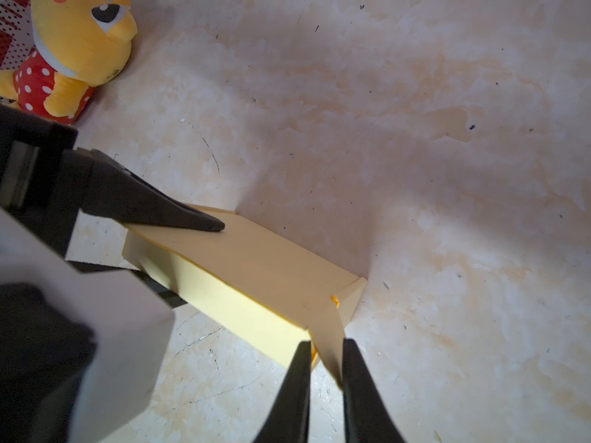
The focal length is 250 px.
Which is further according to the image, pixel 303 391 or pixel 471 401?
pixel 471 401

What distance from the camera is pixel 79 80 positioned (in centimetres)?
34.2

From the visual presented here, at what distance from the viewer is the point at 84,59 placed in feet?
1.027

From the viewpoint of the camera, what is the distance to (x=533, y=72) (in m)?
0.174

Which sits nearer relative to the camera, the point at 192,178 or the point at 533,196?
the point at 533,196

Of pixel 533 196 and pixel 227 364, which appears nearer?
pixel 533 196

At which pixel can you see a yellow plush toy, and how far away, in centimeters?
[67, 57], 30.6 centimeters

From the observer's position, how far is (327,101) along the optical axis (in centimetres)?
24.3

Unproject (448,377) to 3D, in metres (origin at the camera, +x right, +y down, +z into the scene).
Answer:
(0.120, 0.114, 0.184)

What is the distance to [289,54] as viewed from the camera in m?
0.265

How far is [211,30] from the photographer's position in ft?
1.025

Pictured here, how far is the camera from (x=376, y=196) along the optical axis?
0.217 m

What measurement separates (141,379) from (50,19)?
39.5 centimetres

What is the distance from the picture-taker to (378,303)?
0.209m

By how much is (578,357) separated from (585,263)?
62mm

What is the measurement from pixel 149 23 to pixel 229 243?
1.174 ft

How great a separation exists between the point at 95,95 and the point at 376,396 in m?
0.493

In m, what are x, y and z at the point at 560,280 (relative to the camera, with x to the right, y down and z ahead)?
(0.191, 0.040, 0.159)
